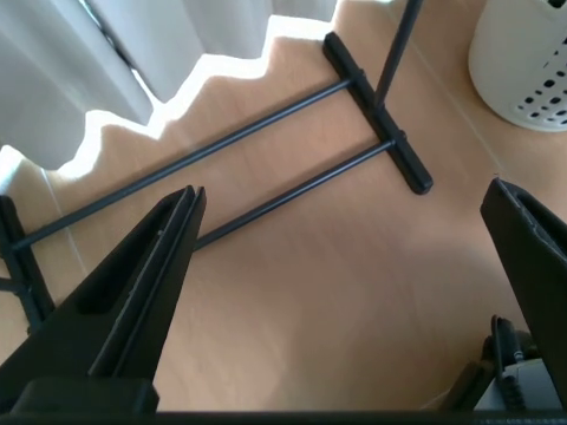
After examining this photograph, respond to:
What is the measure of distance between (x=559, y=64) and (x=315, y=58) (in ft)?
1.565

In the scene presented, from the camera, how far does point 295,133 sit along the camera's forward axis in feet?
2.698

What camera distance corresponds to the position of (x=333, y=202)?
78.1cm

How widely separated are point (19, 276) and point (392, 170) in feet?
2.429

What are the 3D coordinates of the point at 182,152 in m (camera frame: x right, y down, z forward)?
(-0.209, -0.125, 0.826)

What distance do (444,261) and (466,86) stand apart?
0.397 meters

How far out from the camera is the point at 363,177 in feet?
2.595

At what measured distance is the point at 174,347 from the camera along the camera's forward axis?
72.7 cm

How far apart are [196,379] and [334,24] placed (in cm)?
80.2

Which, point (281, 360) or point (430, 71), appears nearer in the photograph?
point (281, 360)

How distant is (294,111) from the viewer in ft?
2.687

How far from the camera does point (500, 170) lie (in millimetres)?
778

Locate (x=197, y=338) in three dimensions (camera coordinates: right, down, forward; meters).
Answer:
(-0.157, 0.232, 0.730)

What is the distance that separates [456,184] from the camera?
2.550 ft

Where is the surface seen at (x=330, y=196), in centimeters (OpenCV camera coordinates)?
(9.5, -3.3, 78.4)

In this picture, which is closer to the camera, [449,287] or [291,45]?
[449,287]

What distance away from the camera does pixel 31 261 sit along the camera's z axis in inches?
30.44

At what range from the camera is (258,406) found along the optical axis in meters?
0.690

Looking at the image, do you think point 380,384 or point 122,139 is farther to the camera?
point 122,139

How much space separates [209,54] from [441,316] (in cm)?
72.6

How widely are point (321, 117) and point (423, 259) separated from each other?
364 millimetres
